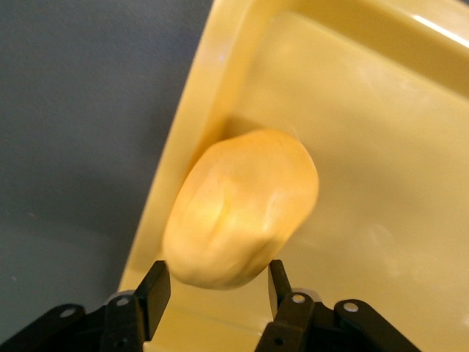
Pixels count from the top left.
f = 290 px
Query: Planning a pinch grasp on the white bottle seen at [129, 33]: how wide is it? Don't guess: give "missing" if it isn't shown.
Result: missing
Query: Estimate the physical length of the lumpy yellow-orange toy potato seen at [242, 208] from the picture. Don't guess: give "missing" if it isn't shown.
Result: Around 88 mm long.
